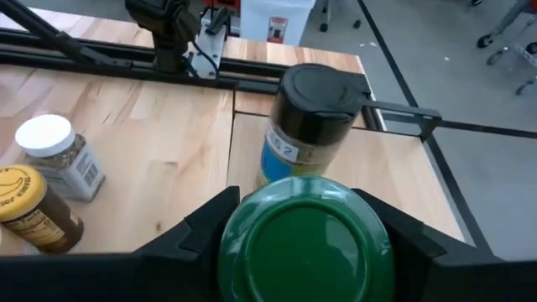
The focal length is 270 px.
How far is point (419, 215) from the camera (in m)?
0.227
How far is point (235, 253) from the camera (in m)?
0.066
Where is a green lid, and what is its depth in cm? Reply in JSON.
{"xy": [306, 247], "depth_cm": 6.6}
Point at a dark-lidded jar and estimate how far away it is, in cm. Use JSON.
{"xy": [317, 103], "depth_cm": 13.2}
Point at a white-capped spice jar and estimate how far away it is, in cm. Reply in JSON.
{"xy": [60, 155], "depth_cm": 27.0}
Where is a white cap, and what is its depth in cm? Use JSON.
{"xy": [45, 134], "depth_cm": 26.2}
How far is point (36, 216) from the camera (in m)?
0.238
